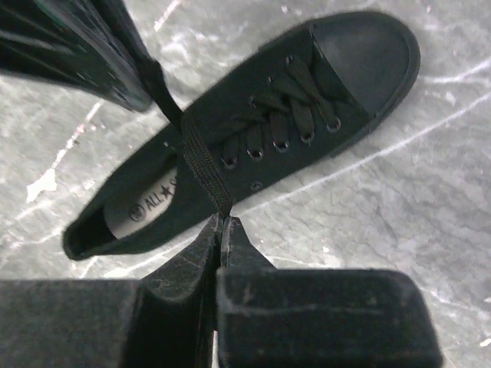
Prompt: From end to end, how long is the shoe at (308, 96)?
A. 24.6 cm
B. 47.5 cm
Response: A

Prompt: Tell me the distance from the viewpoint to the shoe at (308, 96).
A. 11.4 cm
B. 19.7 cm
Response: B

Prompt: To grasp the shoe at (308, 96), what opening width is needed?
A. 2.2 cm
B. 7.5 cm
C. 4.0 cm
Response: B

